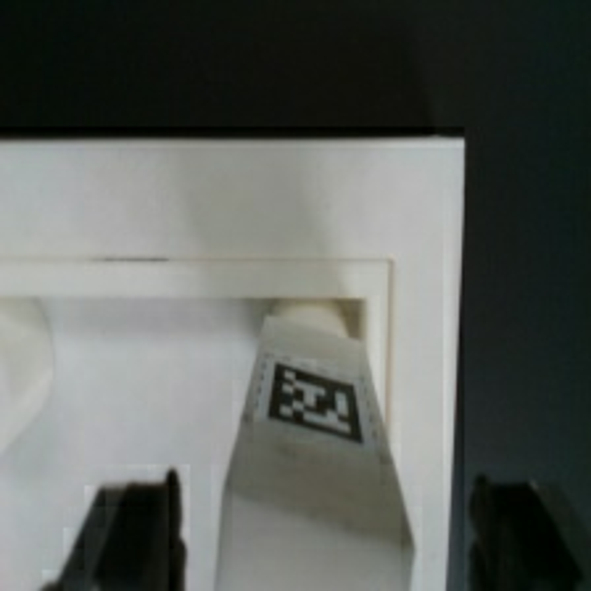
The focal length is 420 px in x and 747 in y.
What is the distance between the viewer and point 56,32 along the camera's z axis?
0.482ft

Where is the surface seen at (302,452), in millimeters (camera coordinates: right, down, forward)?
(0, 17, 77)

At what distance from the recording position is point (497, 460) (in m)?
0.17

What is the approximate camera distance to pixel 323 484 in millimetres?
71

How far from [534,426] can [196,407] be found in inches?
5.16

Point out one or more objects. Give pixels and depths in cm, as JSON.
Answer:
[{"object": "leg", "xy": [320, 402], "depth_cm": 9.3}, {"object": "panel", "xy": [159, 225], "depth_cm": 12.6}]

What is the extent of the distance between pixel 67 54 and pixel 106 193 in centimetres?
4.6

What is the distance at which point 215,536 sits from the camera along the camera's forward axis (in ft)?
0.55

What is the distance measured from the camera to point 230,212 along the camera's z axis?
0.12 meters

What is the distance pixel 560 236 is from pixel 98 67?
0.17 metres

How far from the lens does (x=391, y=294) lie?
0.418ft

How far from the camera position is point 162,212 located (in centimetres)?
12.5

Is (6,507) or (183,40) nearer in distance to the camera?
(183,40)

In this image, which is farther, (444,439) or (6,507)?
(6,507)

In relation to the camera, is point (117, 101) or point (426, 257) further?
point (117, 101)

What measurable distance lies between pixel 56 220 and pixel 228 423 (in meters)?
0.07

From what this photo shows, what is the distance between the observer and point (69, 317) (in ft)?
0.52

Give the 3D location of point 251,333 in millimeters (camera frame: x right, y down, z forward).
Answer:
(-18, 9, 157)
